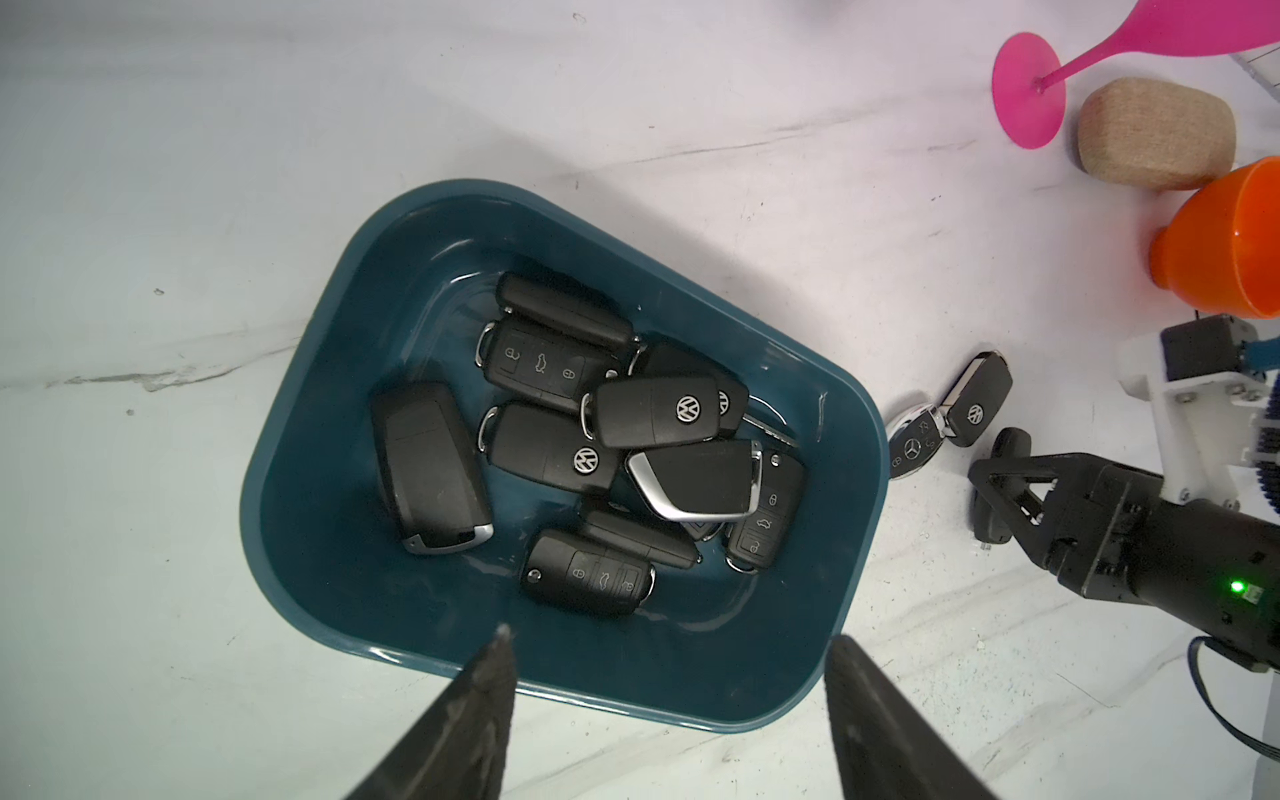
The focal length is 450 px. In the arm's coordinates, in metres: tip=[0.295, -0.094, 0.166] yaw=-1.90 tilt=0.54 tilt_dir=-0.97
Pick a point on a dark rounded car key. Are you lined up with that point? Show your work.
Dark rounded car key: pixel (647, 412)
Where the gripper would land: (565, 494)
Offset right in the picture: about 0.034 m
Offset up in the picture: about 0.041 m
Picture right, in the arm's axes = (cos(yaw), sin(yaw)) = (cos(-1.90), sin(-1.90)) = (-0.323, -0.946)
Picture up, in the arm's axes = (-sin(yaw), cos(yaw)) = (0.946, -0.323)
Move = offset right * picture right + offset up * picture up = 0.034 * (-0.323, -0.946) + 0.041 * (0.946, -0.323) = (0.028, -0.045) m
Target = tip + move = (0.295, -0.094) + (0.028, -0.045) = (0.323, -0.139) m
Length of the move = sqrt(0.028^2 + (-0.045)^2) = 0.053 m
Lined up (within 0.02 m)? 0.053 >= 0.02, so no
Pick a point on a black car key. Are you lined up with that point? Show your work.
Black car key: pixel (584, 576)
Where the gripper would land: (565, 494)
Offset right in the picture: about 0.007 m
Offset up in the picture: about -0.036 m
Picture right, in the arm's axes = (cos(yaw), sin(yaw)) = (cos(-1.90), sin(-1.90)) = (-0.323, -0.946)
Picture up, in the arm's axes = (-sin(yaw), cos(yaw)) = (0.946, -0.323)
Move = offset right * picture right + offset up * picture up = 0.007 * (-0.323, -0.946) + (-0.036) * (0.946, -0.323) = (-0.036, 0.005) m
Target = tip + move = (0.295, -0.094) + (-0.036, 0.005) = (0.259, -0.089) m
Length of the move = sqrt((-0.036)^2 + 0.005^2) = 0.036 m
Lined up (within 0.02 m)? 0.036 >= 0.02, so no
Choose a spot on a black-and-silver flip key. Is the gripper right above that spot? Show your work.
Black-and-silver flip key: pixel (695, 481)
Where the gripper would land: (565, 494)
Offset right in the picture: about 0.060 m
Offset up in the picture: about 0.008 m
Picture right, in the arm's axes = (cos(yaw), sin(yaw)) = (cos(-1.90), sin(-1.90)) = (-0.323, -0.946)
Picture up, in the arm's axes = (-sin(yaw), cos(yaw)) = (0.946, -0.323)
Move = offset right * picture right + offset up * picture up = 0.060 * (-0.323, -0.946) + 0.008 * (0.946, -0.323) = (-0.012, -0.059) m
Target = tip + move = (0.295, -0.094) + (-0.012, -0.059) = (0.283, -0.153) m
Length of the move = sqrt((-0.012)^2 + (-0.059)^2) = 0.060 m
Lined up (within 0.02 m)? 0.060 >= 0.02, so no
